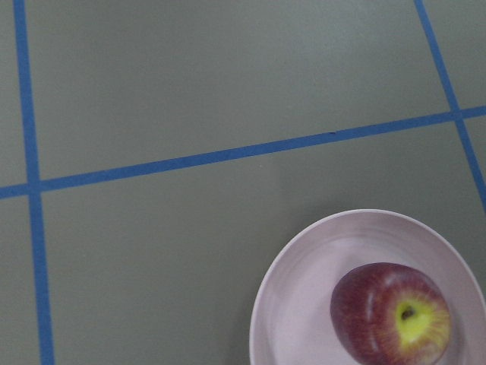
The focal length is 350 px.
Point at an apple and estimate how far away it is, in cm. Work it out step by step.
Position in the image: (392, 313)
Edge pixels: (330, 314), (449, 314)
Size in the image = 449 - 330 = 119 px
Actual size: about 8.1 cm
Distance = focal length * actual size / size in the image = 350 * 8.1 / 119 = 23.8 cm
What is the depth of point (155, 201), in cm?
30.5
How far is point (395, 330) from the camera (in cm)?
23.6
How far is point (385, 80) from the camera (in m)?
0.35
